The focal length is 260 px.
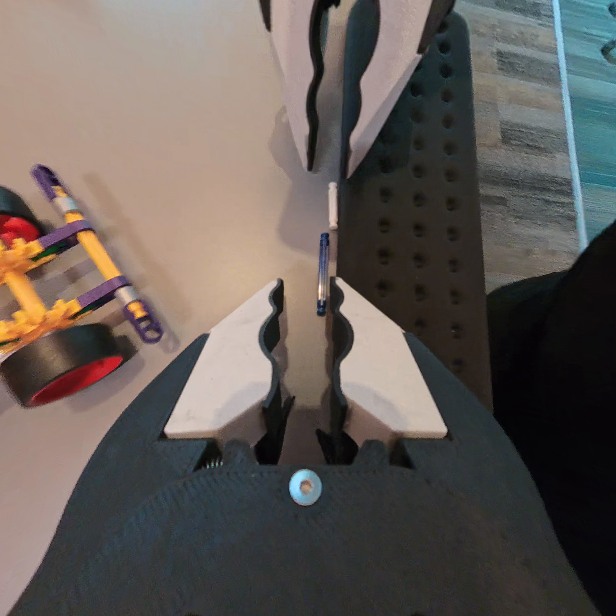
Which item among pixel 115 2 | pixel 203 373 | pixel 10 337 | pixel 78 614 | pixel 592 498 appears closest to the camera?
pixel 78 614

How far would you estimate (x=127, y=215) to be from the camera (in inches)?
6.54

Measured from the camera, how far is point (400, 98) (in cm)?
18.3

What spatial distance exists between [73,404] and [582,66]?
2850mm

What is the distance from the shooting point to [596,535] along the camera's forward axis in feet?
0.472

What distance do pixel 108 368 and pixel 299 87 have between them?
181mm

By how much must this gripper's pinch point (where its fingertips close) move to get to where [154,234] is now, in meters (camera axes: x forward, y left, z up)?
(0.015, 0.099, 0.032)

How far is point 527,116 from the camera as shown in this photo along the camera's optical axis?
1501 millimetres

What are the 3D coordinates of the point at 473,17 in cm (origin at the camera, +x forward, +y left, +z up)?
(156.9, -100.2, 176.4)

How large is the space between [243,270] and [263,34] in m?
0.192

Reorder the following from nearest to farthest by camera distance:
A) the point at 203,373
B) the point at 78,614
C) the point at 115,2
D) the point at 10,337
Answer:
the point at 78,614 → the point at 203,373 → the point at 10,337 → the point at 115,2

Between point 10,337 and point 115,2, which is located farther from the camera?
point 115,2

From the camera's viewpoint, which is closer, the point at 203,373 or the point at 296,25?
the point at 203,373

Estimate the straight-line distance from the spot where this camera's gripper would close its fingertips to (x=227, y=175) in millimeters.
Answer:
99

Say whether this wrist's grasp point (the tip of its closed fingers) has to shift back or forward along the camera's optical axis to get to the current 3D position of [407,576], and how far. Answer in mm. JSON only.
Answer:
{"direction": "back", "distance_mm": 112}

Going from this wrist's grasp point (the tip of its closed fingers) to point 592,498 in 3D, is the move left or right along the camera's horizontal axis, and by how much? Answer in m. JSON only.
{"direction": "right", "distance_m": 0.160}

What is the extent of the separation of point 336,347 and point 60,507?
0.170m

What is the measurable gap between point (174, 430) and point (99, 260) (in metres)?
0.121

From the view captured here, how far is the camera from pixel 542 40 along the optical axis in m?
1.615

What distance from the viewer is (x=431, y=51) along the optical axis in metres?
0.193

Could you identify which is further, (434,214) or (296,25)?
(434,214)

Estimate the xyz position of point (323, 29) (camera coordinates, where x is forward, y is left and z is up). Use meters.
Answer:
(0.141, -0.009, 0.152)

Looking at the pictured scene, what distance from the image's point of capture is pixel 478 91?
58.28 inches

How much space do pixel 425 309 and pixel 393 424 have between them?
11.3 cm

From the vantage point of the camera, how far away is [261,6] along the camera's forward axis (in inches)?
4.48

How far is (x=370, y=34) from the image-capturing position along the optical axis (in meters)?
0.190

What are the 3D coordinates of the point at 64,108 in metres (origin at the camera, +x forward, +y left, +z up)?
(0.172, 0.162, 0.133)
